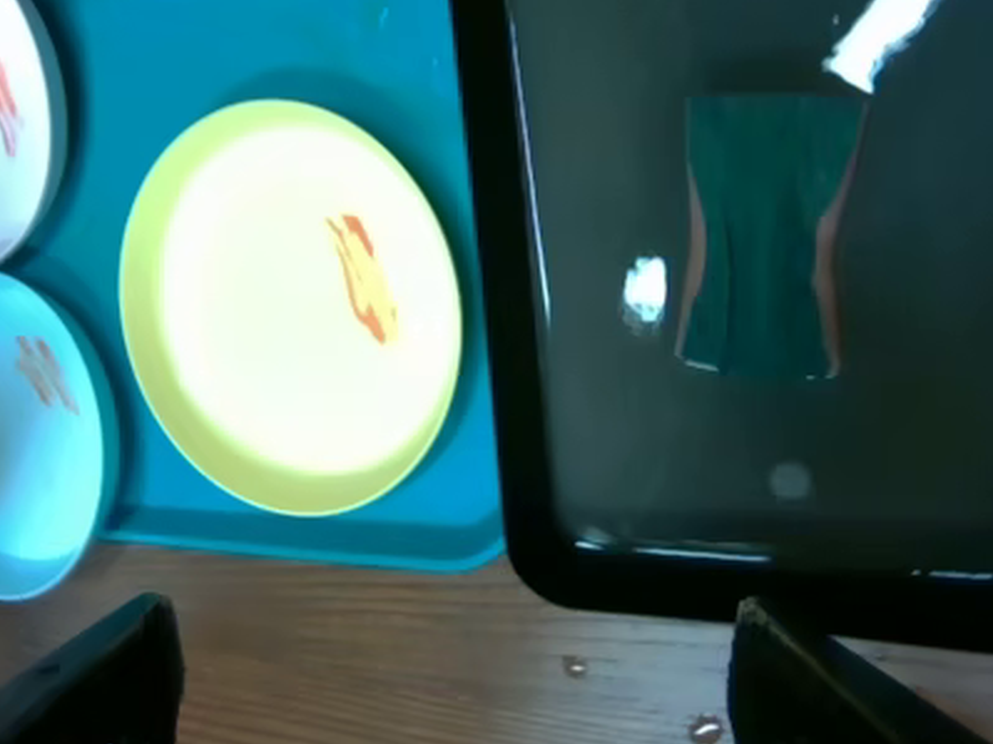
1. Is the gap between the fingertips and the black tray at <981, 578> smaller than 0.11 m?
no
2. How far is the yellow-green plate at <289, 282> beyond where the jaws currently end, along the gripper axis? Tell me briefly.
I'd say 0.282 m.
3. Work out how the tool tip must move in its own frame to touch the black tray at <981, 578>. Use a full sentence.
You'd move 0.180 m to the right, 0.115 m down and 0.144 m forward.
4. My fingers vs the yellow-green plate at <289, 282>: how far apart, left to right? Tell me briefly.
Around 0.077 m to the left.
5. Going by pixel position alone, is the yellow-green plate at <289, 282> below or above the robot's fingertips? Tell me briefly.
In the shot, the yellow-green plate at <289, 282> is above the robot's fingertips.
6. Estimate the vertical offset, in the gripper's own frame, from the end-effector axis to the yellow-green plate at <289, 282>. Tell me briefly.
Move 0.060 m down.
